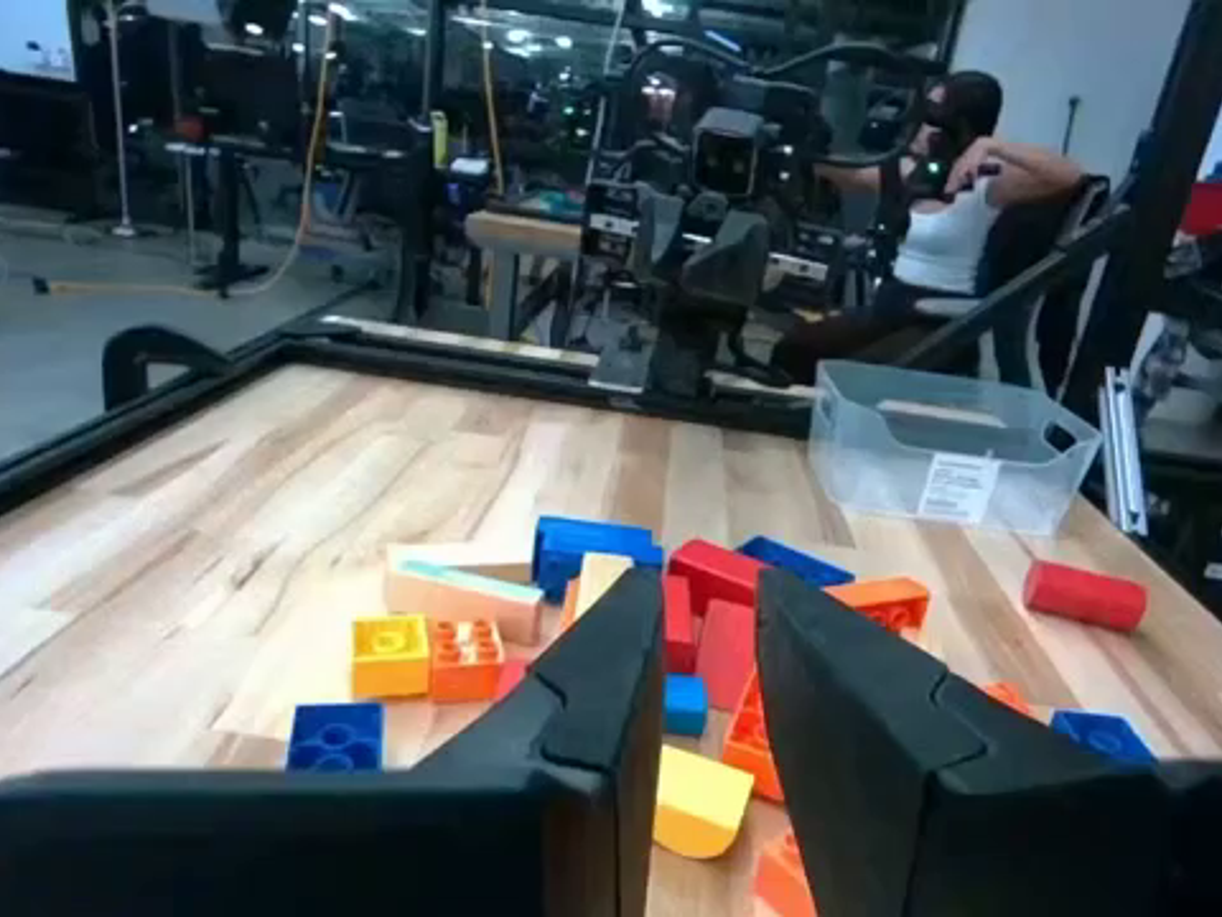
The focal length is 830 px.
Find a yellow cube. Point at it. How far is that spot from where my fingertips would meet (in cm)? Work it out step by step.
Where the fingertips would meet: pixel (705, 609), depth ~ 11.0 cm
Yellow cube: pixel (385, 638), depth ~ 33.4 cm
Forward = object depth - fingertip depth = 33.4 - 11.0 = 22.4 cm
Right of the fingertips ~ -10.9 cm
Down from the fingertips ~ 5.1 cm
Straight-line distance = sqrt(forward**2 + right**2 + down**2) = sqrt(22.4**2 + (-10.9)**2 + 5.1**2) = 25.4 cm
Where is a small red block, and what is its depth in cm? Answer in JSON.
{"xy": [1088, 597], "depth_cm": 44.8}
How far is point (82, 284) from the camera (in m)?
3.158
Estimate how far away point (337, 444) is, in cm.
50.6
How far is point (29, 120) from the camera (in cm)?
344.4
